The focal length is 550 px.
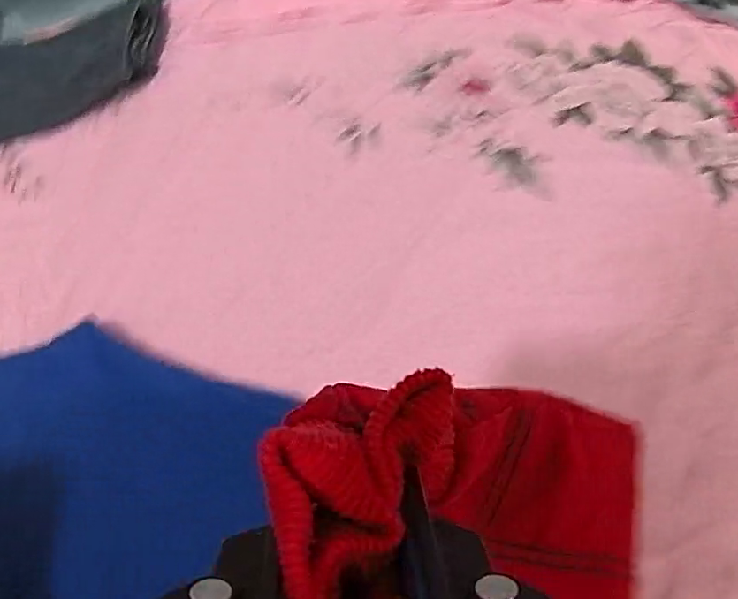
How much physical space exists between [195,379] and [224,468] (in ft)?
0.159

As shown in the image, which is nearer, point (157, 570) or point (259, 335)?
point (157, 570)

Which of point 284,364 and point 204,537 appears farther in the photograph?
point 284,364

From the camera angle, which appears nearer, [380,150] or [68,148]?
[380,150]

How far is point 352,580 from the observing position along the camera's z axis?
0.085m

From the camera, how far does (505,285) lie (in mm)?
284

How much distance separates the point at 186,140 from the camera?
0.385m

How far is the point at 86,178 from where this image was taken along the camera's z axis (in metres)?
0.378

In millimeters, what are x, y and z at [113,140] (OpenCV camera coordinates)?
(-208, -134, 400)

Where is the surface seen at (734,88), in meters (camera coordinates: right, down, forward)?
(0.336, -0.203, 0.392)

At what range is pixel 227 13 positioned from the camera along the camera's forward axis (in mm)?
477

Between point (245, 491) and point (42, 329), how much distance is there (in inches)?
7.26

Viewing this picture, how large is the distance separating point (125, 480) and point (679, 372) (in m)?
0.275

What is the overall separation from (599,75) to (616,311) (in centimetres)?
23.7

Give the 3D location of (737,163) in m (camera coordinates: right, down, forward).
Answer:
(0.279, -0.110, 0.336)

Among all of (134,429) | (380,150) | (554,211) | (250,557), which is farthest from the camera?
(380,150)

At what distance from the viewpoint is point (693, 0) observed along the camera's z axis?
461 mm

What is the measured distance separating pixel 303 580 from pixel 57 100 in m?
0.500

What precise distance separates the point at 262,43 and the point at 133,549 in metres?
0.424

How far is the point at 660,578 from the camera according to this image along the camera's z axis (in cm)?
18.4

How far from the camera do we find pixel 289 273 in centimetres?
30.1

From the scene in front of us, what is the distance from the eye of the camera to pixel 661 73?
0.397 meters

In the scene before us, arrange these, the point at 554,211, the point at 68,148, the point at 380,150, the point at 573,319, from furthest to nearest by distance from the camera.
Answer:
the point at 68,148 → the point at 380,150 → the point at 554,211 → the point at 573,319
